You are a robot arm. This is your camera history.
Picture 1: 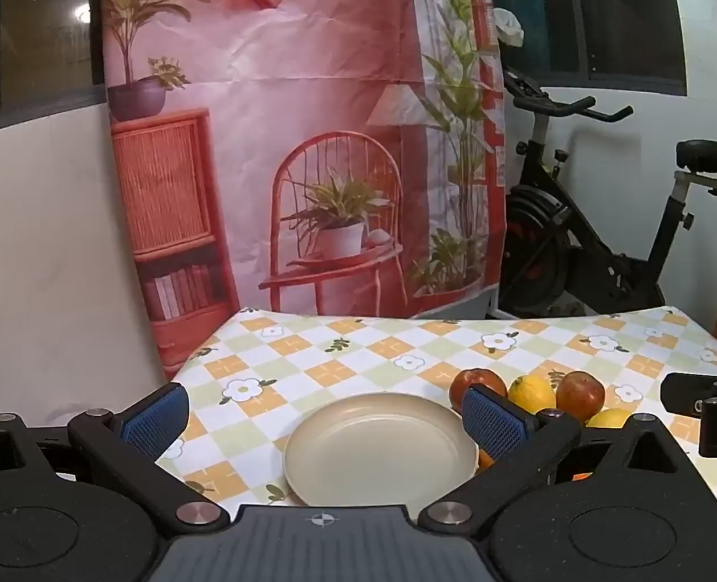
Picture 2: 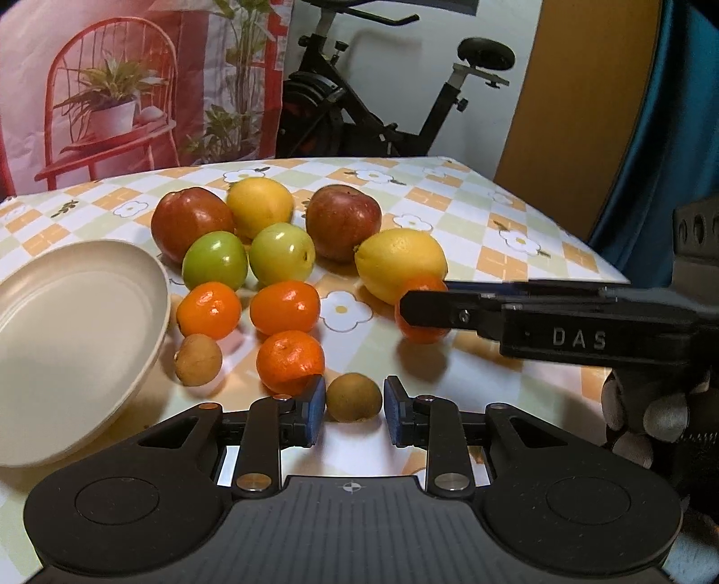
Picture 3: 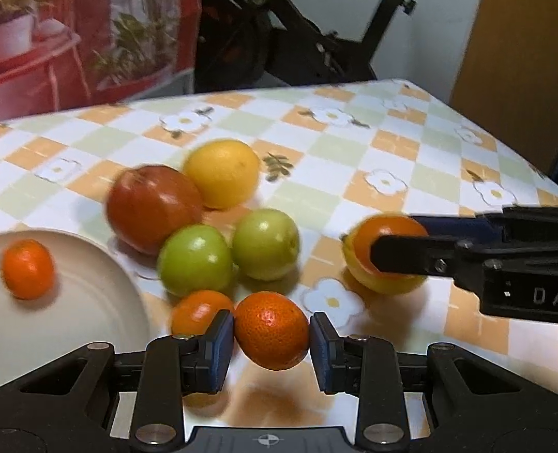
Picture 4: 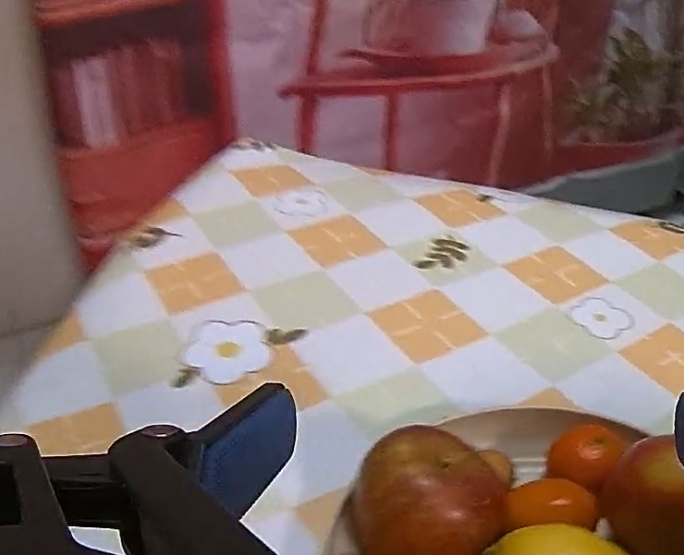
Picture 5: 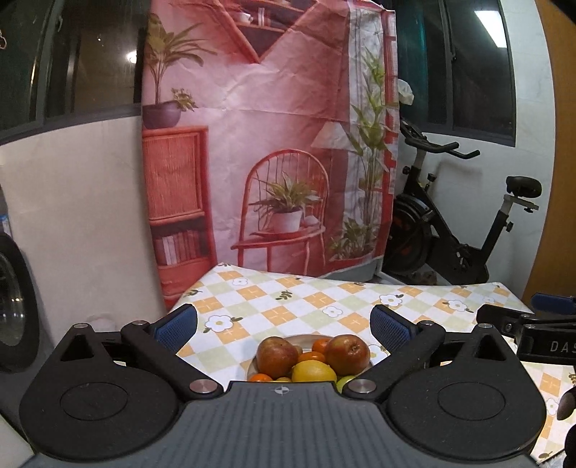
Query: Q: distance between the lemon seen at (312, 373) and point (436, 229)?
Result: 51.7 inches
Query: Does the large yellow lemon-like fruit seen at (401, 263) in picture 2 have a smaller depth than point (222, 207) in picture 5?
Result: yes
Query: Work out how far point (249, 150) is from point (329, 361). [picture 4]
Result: 11.3 inches
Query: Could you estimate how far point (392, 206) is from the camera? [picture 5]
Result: 56.6 inches
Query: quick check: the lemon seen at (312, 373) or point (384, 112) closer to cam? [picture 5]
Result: the lemon seen at (312, 373)
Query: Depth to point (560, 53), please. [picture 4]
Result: 39.4 inches
